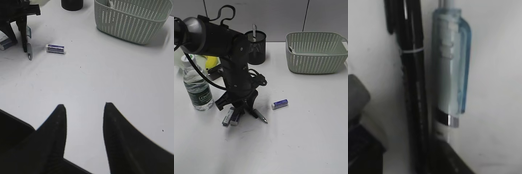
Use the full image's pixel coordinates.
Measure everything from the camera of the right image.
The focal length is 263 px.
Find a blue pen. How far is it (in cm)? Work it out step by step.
Pixel: (450, 74)
Endpoints: (431, 53), (469, 53)
Apparent size = 469 - 431 = 38 px
Real size ≈ 1.6 cm
Depth = focal length × real size / apparent size = 263 × 1.6 / 38 = 11.1 cm
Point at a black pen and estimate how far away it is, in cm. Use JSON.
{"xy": [412, 106], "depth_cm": 11.4}
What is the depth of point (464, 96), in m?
0.12
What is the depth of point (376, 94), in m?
0.12
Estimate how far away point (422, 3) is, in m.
0.11
